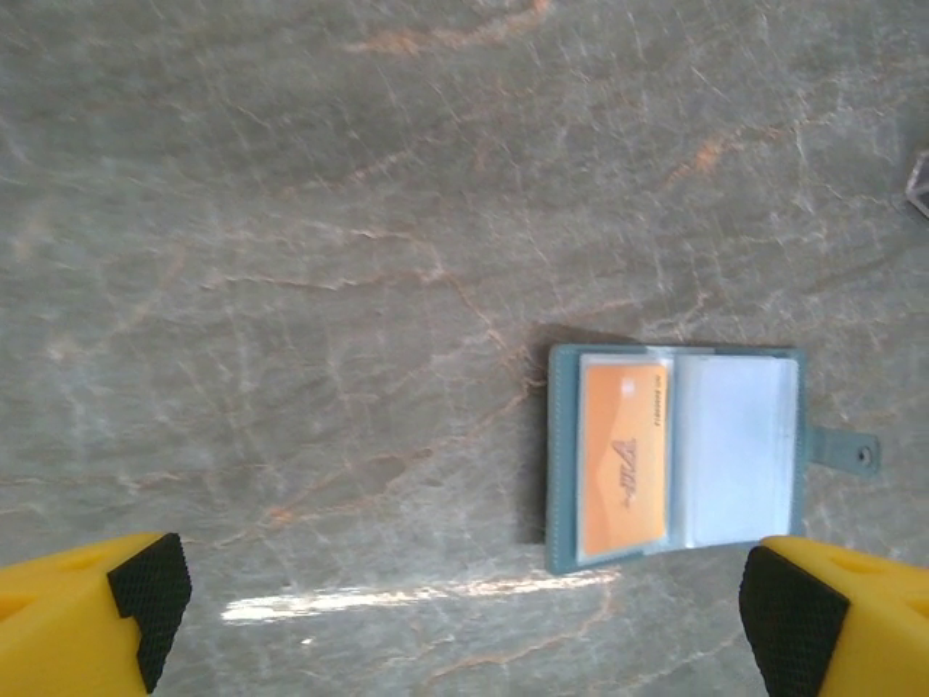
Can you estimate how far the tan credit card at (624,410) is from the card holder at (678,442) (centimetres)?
3.8
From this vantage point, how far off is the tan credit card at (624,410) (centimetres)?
26.9
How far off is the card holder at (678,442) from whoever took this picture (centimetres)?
28.2
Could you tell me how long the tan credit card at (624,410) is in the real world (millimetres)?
87
